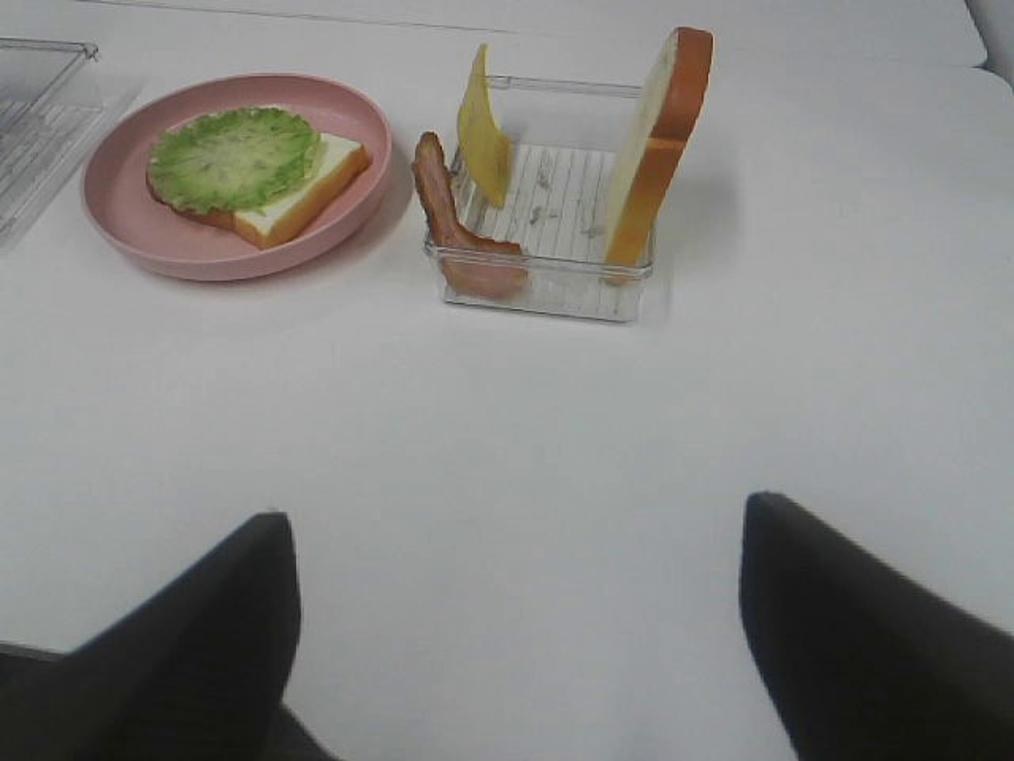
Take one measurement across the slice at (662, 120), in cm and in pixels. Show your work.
Physical size ≈ 13.2 cm
Endpoints: (610, 262), (696, 31)
Size in the image = √((696 - 610)² + (262 - 31)²) = 246 px
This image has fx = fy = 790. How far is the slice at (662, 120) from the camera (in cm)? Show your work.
Depth = focal length · physical size / size in the image = 790 · 13.2 / 246 = 42.4 cm
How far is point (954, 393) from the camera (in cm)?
44.1
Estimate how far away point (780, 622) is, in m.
0.106
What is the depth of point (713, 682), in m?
0.342
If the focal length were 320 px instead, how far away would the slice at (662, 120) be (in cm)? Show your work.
Depth = focal length · physical size / size in the image = 320 · 13.2 / 246 = 17.2 cm
